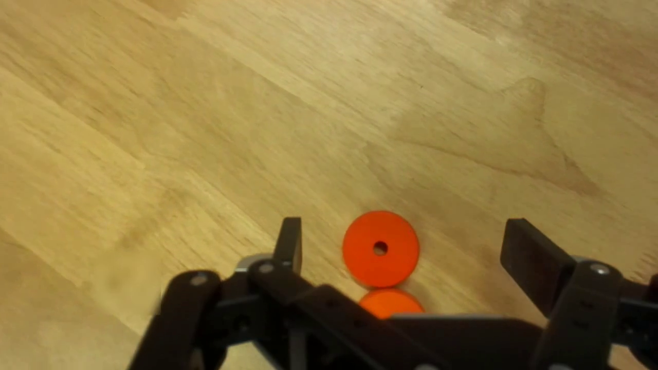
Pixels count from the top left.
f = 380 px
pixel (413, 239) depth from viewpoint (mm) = 180
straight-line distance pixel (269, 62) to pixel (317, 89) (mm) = 31
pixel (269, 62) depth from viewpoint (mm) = 205
